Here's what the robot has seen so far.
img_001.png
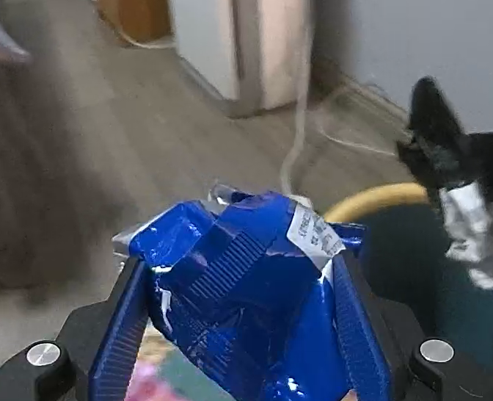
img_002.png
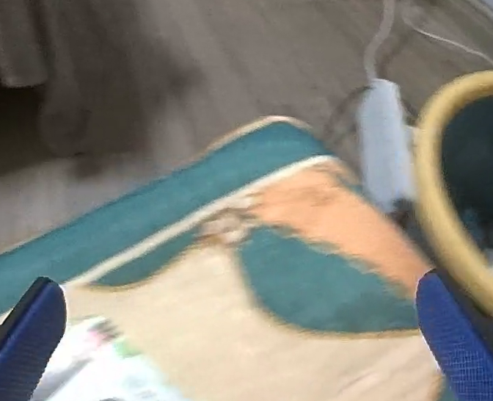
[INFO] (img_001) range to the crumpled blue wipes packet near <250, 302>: 11 cm.
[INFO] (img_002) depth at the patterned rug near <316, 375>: 25 cm.
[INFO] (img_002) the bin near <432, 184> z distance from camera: 27 cm.
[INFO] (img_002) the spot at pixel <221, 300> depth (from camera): 28 cm.
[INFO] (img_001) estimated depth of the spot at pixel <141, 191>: 88 cm.
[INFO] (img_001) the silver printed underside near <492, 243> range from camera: 23 cm.
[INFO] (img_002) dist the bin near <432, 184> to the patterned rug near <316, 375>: 14 cm.
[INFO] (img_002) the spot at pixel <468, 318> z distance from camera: 9 cm.
